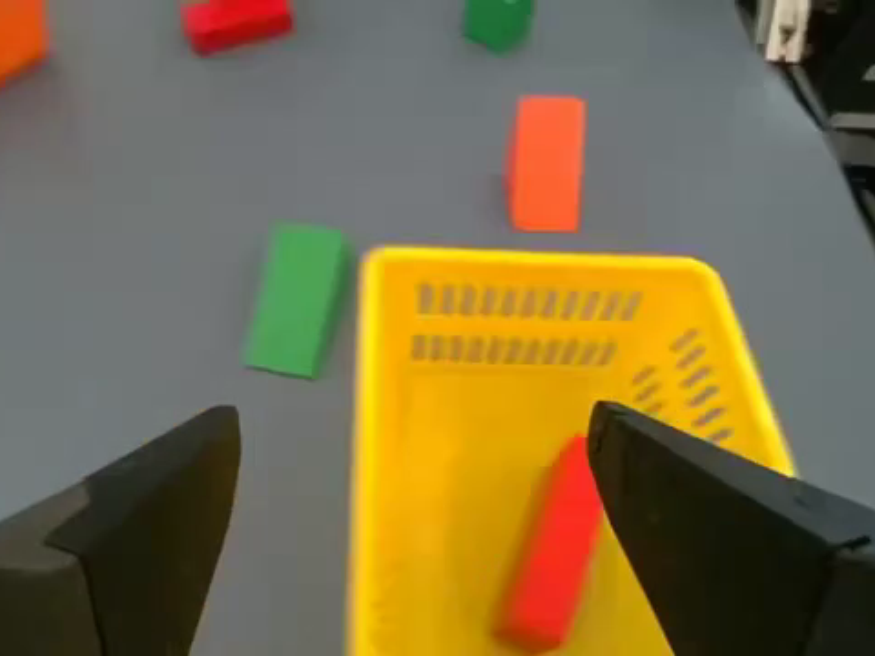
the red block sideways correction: 4.8 centimetres right
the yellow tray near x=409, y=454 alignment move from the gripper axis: 0.7 centimetres right, 5.8 centimetres down
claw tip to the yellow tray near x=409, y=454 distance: 10.5 centimetres
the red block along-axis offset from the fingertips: 5.0 centimetres
